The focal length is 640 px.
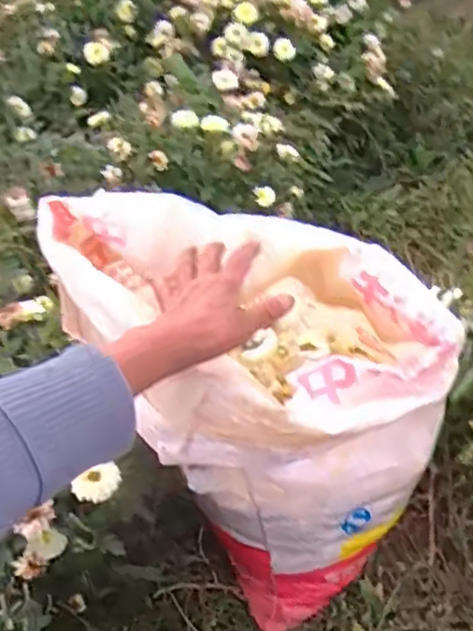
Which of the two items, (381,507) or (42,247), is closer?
(42,247)

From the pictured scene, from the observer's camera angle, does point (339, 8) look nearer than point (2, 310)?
No

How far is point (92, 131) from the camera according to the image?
133.0 cm

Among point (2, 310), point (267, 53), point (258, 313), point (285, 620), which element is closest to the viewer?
point (258, 313)

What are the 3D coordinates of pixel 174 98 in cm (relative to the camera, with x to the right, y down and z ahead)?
(-11.2, -39.0, 126.7)

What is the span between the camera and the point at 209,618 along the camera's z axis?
0.94 m

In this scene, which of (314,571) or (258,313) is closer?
(258,313)

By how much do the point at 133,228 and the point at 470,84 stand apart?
174.1 centimetres

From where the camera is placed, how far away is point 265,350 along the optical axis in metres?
0.61

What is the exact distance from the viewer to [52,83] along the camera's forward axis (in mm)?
1424

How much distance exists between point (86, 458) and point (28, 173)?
743mm

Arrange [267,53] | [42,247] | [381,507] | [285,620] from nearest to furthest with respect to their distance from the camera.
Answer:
[42,247] < [381,507] < [285,620] < [267,53]

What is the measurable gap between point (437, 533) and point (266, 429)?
2.087 ft

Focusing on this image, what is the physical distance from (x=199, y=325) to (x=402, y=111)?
1.66 metres

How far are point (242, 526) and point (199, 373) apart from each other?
1.403 feet

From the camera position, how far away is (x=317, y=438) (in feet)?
1.72

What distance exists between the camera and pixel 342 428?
53.5cm

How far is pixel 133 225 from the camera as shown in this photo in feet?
2.29

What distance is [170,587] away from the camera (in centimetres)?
97.0

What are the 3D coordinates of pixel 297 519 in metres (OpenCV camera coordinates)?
(0.082, 0.275, 0.829)

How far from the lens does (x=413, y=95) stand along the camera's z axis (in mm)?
2033

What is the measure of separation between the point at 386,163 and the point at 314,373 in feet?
4.85

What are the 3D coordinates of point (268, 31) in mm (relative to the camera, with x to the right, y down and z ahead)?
(80, -658, 1637)
